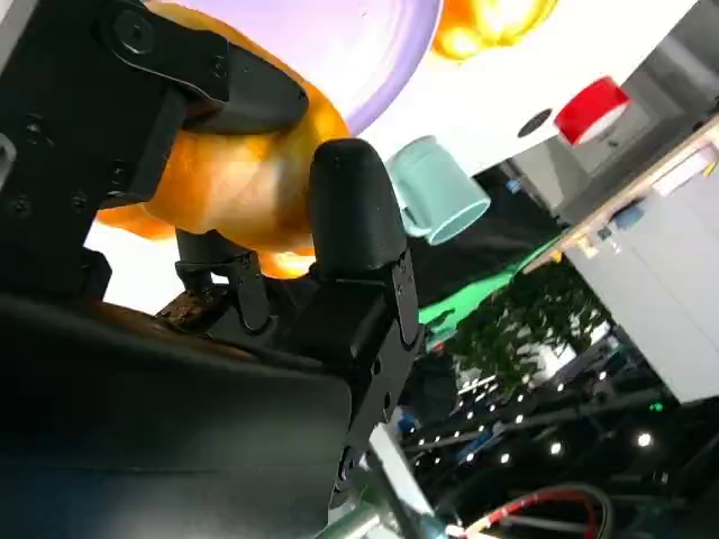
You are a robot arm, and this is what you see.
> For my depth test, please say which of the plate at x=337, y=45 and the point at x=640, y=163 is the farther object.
The point at x=640, y=163
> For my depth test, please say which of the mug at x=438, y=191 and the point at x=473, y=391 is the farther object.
The point at x=473, y=391
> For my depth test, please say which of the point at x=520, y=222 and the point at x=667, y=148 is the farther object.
The point at x=667, y=148
